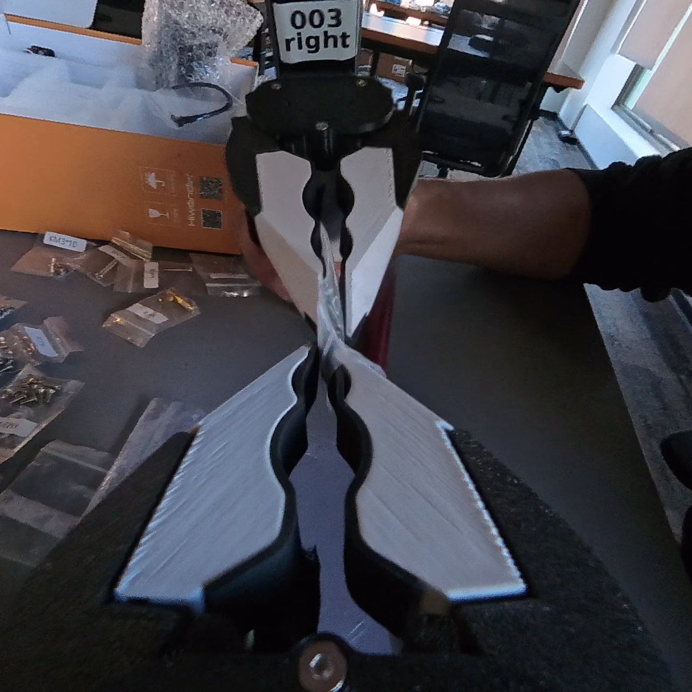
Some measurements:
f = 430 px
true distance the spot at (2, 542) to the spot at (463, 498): 0.20 meters
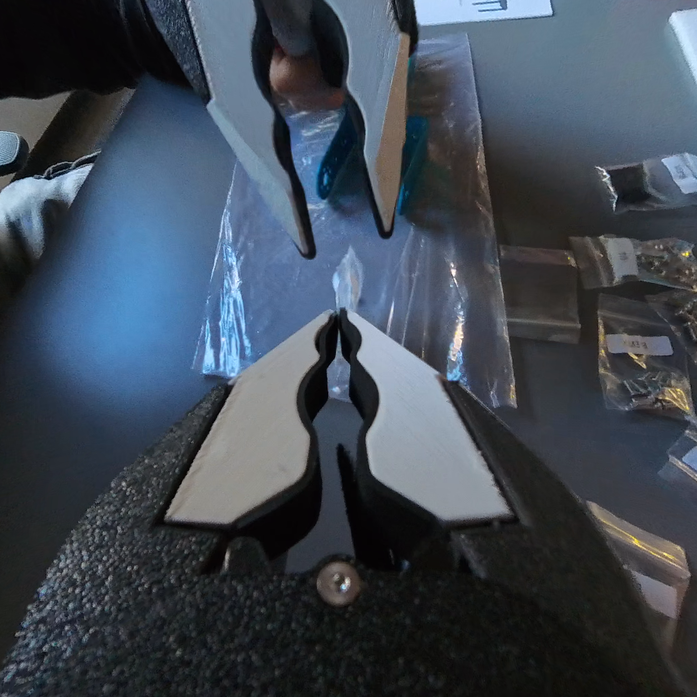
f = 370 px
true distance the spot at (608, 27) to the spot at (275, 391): 0.39 meters
